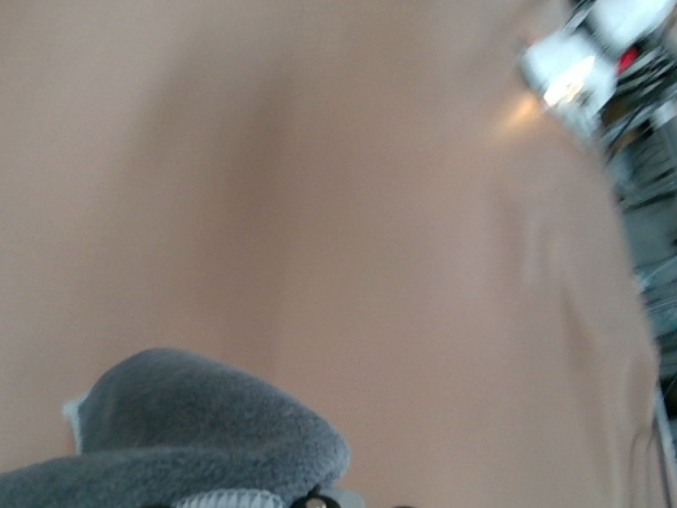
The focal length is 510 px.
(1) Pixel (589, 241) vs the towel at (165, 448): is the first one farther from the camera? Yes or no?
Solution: yes
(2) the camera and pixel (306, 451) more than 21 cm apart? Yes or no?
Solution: no
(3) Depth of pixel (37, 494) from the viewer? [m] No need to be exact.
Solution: I'd say 0.15 m.
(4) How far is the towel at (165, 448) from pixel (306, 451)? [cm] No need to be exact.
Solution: Best guess: 5 cm.
